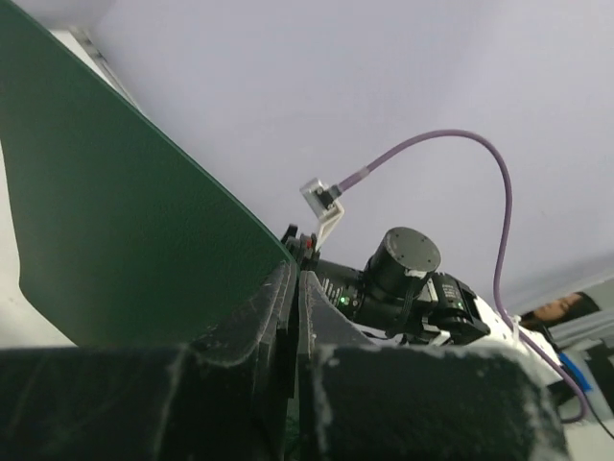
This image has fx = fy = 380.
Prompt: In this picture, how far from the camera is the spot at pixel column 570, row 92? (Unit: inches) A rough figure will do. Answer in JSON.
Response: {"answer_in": 25}

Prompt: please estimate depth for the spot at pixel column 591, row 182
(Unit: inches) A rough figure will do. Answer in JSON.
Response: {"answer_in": 27}

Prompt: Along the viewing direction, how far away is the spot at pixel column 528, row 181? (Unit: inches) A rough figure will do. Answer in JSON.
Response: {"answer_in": 28}

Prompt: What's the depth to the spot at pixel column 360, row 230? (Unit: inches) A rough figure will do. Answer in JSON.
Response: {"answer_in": 32}

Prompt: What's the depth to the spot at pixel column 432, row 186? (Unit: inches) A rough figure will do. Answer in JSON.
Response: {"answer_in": 29}

